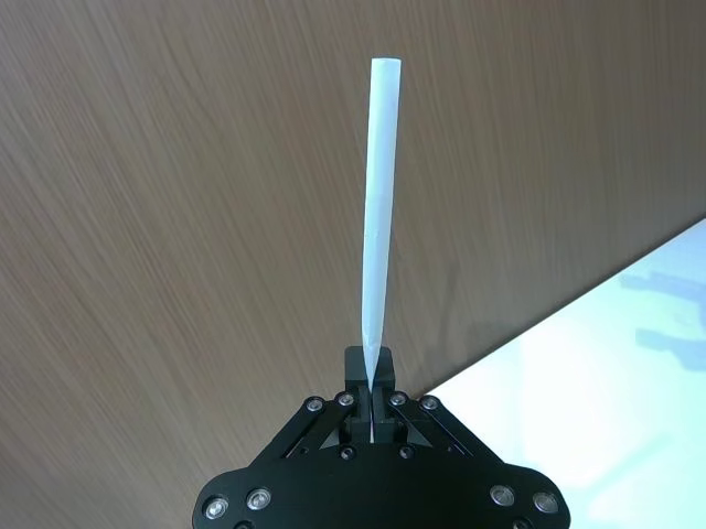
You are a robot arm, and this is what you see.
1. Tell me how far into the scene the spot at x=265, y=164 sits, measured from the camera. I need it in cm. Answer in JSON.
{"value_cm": 32.3}
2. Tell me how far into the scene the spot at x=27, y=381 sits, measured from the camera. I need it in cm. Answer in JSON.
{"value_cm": 29.2}
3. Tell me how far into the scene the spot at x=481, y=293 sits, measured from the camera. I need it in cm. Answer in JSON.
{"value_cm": 44.9}
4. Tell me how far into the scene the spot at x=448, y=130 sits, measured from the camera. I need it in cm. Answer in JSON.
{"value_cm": 38.2}
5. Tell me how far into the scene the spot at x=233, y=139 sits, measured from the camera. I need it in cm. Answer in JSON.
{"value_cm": 30.9}
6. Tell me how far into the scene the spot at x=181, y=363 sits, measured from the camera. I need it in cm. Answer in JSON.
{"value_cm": 33.3}
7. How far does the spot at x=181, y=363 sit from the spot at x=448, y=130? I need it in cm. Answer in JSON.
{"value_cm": 29.5}
